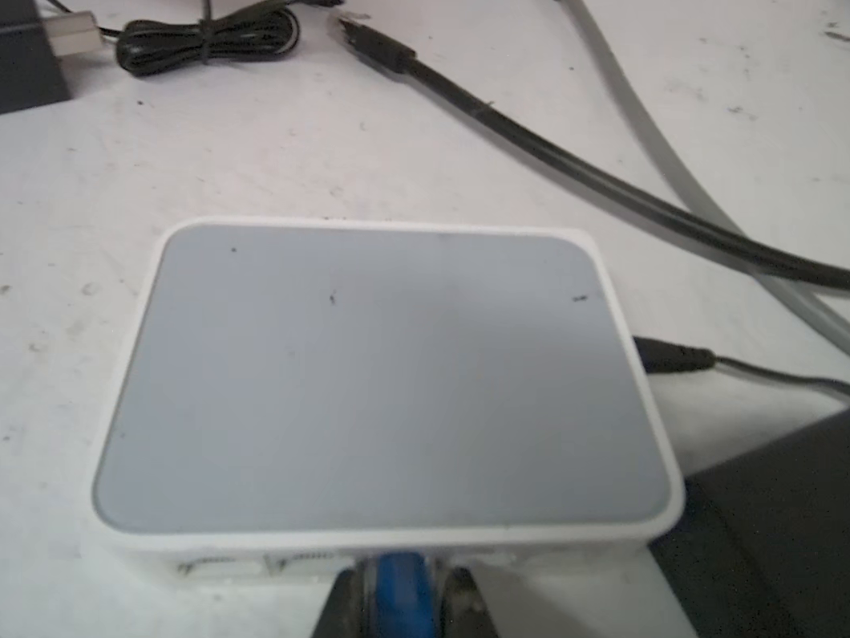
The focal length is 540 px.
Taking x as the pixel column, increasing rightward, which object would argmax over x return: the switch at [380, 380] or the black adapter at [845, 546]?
the black adapter
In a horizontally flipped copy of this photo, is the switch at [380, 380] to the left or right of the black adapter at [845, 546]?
right
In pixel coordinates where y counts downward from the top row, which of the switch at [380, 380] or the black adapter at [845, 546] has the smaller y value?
the switch
